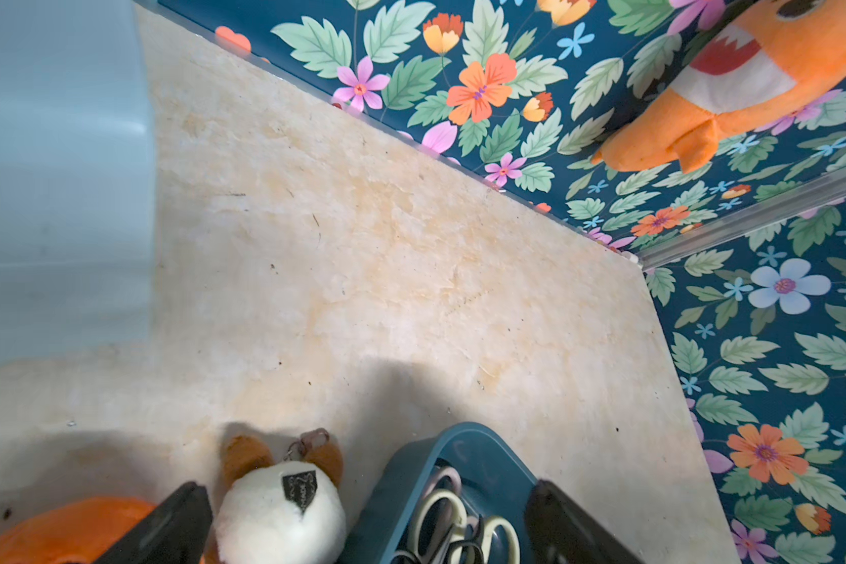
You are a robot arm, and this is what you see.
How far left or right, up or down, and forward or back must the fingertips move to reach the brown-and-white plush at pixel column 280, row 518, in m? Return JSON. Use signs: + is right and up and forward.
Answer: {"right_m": -0.049, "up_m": -0.084, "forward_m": 0.048}
